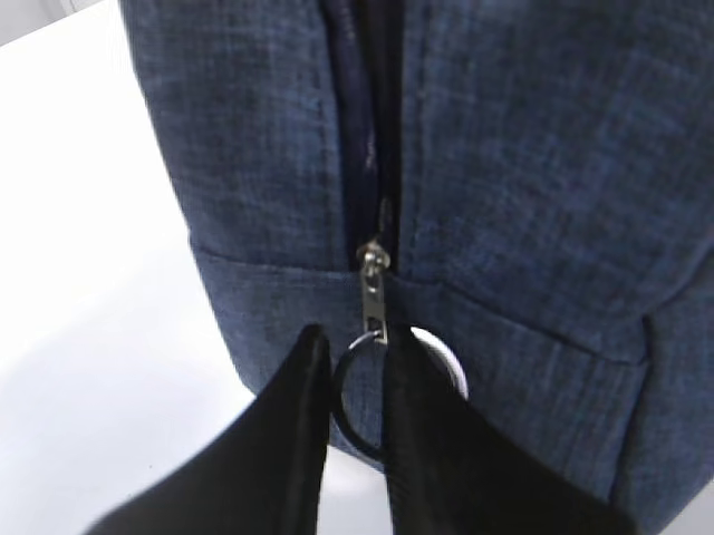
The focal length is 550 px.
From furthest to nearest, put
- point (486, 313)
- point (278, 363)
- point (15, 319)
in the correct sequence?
point (15, 319)
point (278, 363)
point (486, 313)

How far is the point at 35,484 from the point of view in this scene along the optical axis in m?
0.212

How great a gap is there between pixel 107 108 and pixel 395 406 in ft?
1.507

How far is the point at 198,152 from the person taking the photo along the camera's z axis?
0.101 meters

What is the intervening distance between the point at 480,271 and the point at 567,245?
17mm

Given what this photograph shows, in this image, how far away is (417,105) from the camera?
81 mm

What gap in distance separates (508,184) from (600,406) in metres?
0.049

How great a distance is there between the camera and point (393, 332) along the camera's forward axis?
0.376 feet

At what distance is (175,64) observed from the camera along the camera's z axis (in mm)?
91

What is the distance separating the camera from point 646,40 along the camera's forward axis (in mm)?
67

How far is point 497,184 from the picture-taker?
0.084m

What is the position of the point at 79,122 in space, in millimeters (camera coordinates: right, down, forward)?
(-234, -106, 462)

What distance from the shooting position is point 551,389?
0.346ft

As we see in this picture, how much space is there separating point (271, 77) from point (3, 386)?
9.47 inches

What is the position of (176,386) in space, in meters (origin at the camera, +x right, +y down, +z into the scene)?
(-0.078, 0.059, 0.234)

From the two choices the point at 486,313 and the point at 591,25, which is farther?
the point at 486,313

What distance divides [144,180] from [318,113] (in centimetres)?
31.8

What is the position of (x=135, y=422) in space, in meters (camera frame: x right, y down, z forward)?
(-0.091, 0.071, 0.224)

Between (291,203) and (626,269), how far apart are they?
0.057 m

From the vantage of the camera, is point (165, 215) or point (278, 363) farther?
point (165, 215)

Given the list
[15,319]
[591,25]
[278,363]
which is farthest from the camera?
[15,319]

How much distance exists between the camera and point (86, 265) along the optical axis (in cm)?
31.0

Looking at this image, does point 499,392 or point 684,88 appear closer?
point 684,88
